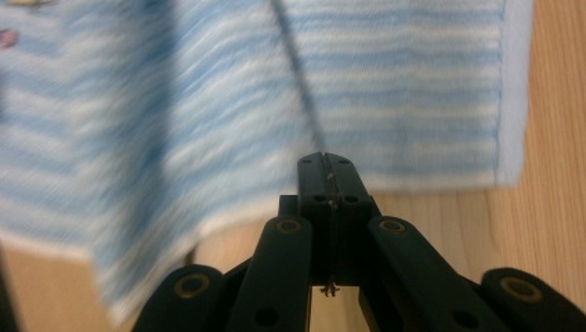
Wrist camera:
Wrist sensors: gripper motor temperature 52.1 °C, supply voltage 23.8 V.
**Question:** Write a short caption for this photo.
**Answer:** Robot gripper at a striped towel

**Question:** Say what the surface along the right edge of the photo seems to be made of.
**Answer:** It seems to be made of light wood or a wood-look laminate.

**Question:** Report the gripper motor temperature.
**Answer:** 52.1 °C

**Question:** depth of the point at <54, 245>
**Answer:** 6.3 inches

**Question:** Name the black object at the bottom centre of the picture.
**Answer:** A robot gripper

